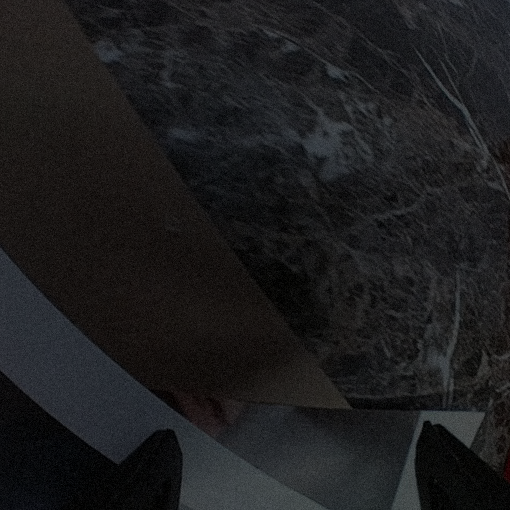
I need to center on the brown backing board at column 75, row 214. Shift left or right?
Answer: Looks like left.
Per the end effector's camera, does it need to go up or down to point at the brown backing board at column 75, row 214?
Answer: Go up to aim at the brown backing board at column 75, row 214.
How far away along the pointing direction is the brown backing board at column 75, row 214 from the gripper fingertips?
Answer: 2.3 cm forward.
